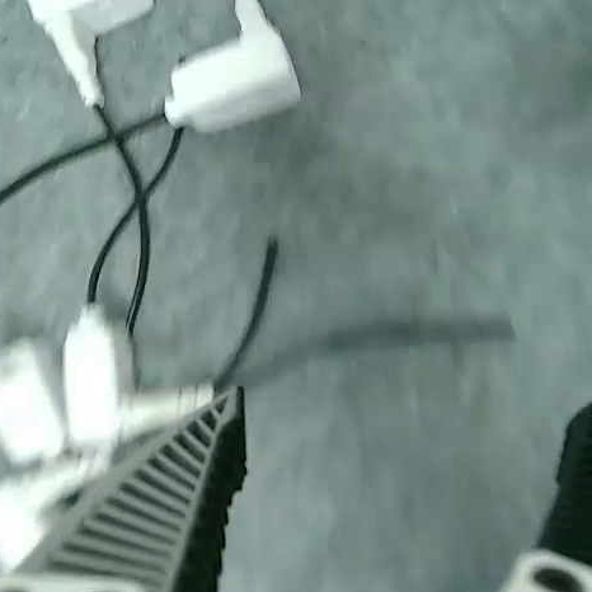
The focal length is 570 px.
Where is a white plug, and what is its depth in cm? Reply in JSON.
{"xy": [240, 81], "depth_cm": 22.1}
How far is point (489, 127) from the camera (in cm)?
23.8
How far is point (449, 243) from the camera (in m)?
0.240
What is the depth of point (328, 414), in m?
0.248
